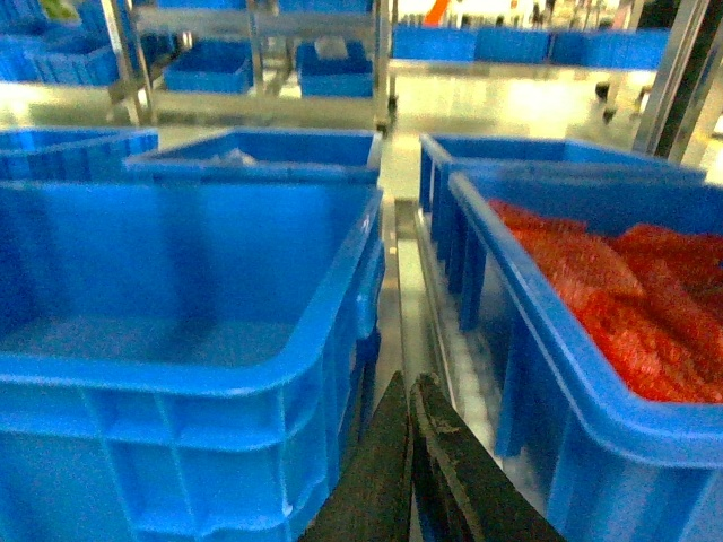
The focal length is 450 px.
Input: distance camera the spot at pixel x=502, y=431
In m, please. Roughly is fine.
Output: 0.34 metres
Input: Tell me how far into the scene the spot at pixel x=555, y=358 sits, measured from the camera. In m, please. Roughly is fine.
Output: 0.21 metres
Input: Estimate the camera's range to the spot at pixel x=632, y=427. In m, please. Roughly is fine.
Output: 0.16 metres
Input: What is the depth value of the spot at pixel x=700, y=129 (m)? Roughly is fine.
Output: 0.82 metres
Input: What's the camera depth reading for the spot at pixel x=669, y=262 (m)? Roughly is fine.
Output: 0.51 metres
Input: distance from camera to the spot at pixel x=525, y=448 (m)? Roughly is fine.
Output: 0.33 metres
